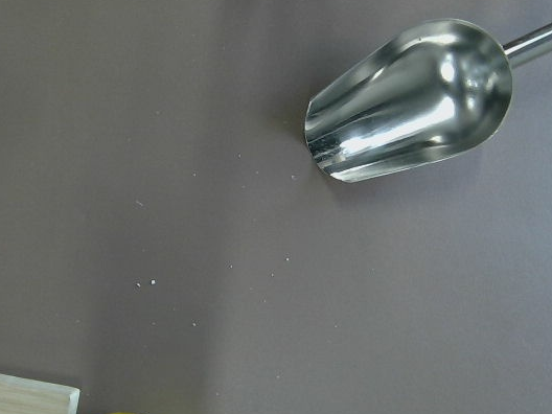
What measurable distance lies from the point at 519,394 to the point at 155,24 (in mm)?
401

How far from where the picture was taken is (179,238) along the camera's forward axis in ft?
1.22

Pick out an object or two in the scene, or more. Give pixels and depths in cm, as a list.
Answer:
- metal scoop [410, 115]: 34.8 cm

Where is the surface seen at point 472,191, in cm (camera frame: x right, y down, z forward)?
(15.3, -1.2, 37.7)

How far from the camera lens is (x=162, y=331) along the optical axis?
36.8 cm

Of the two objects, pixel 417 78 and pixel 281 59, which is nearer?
pixel 417 78

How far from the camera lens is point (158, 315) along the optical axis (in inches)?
14.50

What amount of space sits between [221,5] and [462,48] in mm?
187

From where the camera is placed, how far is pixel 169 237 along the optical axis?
371 mm

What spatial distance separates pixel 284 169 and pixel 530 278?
0.21 metres

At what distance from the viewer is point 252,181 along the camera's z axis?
374mm

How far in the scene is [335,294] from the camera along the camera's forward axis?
371 millimetres

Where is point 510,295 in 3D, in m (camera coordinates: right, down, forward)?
(0.180, 0.068, 0.374)

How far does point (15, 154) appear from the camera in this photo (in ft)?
1.22

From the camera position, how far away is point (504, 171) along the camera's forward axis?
37.8 centimetres

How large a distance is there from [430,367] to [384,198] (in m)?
0.13
